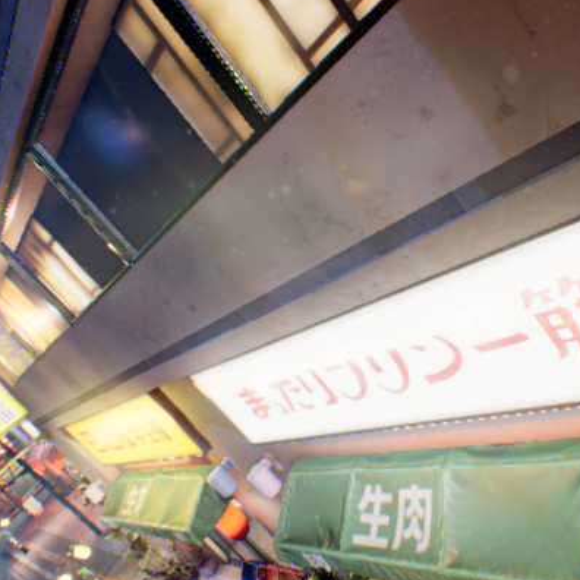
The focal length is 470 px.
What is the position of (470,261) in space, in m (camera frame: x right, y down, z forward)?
(1.17, -0.18, 2.89)

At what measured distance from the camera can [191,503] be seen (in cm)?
830

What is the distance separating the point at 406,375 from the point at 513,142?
87.7 inches

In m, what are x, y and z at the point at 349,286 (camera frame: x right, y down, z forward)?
(0.46, -0.03, 3.48)

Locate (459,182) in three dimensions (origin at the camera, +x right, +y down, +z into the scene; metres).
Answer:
(0.95, -0.60, 2.50)

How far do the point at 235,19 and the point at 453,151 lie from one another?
6.61 feet

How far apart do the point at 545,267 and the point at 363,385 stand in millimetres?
2137

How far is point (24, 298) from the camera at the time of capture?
31.2 feet

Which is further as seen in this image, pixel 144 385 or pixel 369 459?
pixel 144 385

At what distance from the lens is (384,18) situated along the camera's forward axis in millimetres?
2231

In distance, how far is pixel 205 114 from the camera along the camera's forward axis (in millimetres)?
4122

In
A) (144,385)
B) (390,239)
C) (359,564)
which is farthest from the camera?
(144,385)

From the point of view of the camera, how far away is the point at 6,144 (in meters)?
5.03

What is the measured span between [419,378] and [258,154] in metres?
2.19

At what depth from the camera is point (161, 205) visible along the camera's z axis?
5.34m

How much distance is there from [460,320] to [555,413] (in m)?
1.20

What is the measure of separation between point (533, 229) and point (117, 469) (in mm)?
12283

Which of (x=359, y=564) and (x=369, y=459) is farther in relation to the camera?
(x=369, y=459)

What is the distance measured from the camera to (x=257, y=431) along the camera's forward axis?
618 centimetres

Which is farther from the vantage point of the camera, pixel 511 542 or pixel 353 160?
pixel 511 542

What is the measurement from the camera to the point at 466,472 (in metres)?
4.03

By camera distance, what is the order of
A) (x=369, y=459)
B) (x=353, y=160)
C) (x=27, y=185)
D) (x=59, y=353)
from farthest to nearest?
(x=59, y=353) → (x=27, y=185) → (x=369, y=459) → (x=353, y=160)

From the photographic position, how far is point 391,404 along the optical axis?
425 cm
